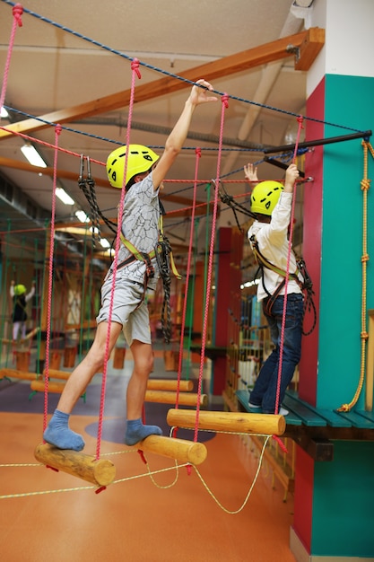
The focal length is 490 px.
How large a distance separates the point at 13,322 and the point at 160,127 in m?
5.09

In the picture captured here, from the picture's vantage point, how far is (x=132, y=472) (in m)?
3.89

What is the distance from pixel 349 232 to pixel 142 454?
164cm

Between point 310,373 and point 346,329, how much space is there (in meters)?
0.32

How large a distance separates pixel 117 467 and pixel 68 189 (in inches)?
205

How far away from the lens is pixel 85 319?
16.5 metres

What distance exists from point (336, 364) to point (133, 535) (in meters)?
1.55

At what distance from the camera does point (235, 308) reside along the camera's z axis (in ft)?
22.2

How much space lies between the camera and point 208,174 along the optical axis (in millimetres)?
7430

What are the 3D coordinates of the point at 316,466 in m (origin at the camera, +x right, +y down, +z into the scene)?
(0.71, 1.01, 2.71)

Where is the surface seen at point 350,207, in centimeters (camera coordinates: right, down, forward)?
(92, -41, 280)

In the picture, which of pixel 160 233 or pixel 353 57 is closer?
pixel 160 233

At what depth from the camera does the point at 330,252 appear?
2.78 metres

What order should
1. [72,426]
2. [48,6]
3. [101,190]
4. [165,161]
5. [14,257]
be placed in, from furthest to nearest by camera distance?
[14,257], [101,190], [72,426], [48,6], [165,161]

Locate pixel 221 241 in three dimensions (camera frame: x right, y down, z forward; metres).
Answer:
(0.52, -0.61, 7.52)

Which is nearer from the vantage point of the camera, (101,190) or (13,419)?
(13,419)

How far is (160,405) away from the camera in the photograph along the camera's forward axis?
22.1 feet

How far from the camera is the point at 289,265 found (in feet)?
7.97

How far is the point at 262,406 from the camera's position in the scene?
246cm

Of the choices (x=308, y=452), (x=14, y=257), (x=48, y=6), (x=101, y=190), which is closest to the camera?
(x=308, y=452)

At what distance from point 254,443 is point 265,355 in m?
1.75

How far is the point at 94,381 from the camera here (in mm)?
8758
